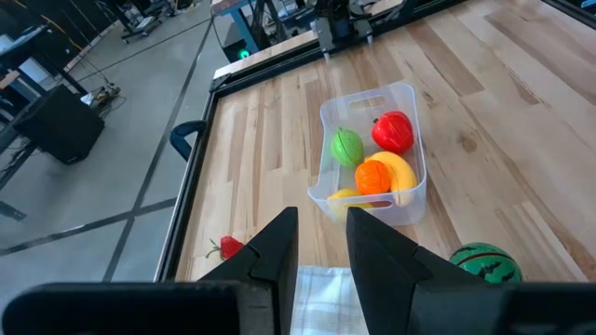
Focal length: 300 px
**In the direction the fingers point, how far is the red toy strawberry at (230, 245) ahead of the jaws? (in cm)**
roughly 28.4 centimetres

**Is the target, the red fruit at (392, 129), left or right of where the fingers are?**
right

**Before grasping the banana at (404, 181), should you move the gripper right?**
yes

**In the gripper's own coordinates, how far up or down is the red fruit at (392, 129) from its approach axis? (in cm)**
down by 3.6 centimetres

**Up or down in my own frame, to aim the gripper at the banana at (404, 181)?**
down

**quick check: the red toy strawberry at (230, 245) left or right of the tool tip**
left

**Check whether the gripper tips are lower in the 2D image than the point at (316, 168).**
yes

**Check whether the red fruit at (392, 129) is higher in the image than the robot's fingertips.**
yes

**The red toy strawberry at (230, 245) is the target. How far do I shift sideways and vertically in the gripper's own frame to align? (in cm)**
left by 11.4 centimetres, down by 20.1 centimetres

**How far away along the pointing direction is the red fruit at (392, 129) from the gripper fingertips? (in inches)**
roughly 12.7 inches

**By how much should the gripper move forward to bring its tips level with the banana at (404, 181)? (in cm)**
roughly 26.0 centimetres

